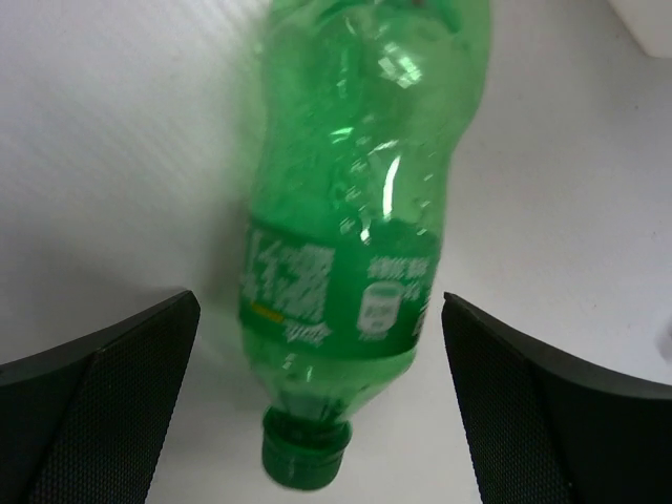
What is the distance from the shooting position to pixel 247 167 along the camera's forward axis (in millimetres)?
141

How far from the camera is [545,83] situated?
16.9cm

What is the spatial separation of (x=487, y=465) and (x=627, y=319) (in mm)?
186

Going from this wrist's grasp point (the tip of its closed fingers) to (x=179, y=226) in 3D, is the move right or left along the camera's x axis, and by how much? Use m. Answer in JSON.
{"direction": "left", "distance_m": 0.047}

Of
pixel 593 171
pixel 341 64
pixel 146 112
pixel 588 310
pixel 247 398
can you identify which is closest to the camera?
pixel 341 64

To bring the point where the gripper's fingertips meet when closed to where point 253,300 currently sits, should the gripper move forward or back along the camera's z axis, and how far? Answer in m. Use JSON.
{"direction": "back", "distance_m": 0.038}

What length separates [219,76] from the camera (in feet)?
0.423

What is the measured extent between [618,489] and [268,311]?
0.080 metres

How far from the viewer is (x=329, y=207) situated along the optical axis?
0.100 m

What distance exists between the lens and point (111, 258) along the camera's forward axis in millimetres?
135

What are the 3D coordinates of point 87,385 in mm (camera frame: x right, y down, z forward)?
(-53, 27, 86)

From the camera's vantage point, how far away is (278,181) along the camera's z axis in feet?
0.349

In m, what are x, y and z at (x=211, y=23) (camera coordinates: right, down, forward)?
(-0.038, -0.071, 0.124)

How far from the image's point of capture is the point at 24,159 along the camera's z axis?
0.119 meters

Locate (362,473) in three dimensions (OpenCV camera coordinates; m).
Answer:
(0.013, 0.108, 0.205)

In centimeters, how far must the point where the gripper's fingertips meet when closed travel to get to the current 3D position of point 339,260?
5.3

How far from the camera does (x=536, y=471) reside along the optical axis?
0.082 meters

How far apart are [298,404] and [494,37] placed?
150 millimetres

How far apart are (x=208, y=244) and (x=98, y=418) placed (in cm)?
6.8

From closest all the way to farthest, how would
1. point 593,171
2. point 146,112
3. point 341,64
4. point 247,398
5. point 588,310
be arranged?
point 341,64
point 146,112
point 247,398
point 593,171
point 588,310

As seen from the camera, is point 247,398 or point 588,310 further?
point 588,310

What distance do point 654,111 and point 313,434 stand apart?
0.700ft

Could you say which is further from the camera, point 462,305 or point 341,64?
point 462,305

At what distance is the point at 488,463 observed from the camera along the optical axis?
0.107 m

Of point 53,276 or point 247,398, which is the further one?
point 247,398

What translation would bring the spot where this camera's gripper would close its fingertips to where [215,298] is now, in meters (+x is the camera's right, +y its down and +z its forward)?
(-0.038, -0.002, 0.002)

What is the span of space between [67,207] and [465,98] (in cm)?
14.4
